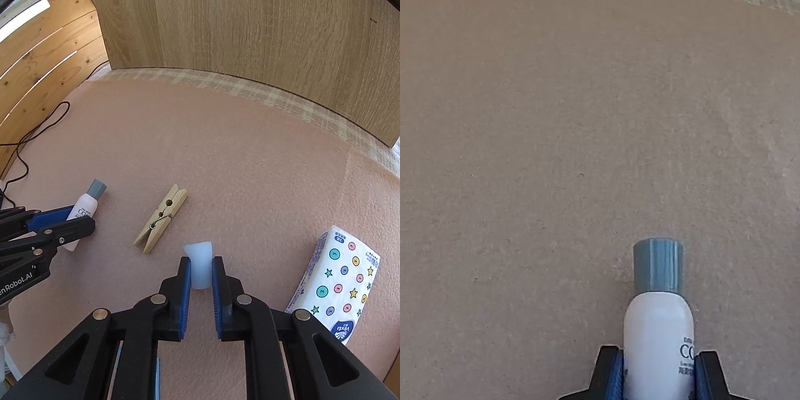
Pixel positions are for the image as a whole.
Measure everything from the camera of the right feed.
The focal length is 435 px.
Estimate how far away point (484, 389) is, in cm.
12.3
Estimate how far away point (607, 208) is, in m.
0.156
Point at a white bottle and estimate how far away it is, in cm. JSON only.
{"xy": [657, 387], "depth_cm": 10.8}
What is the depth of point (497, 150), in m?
0.158
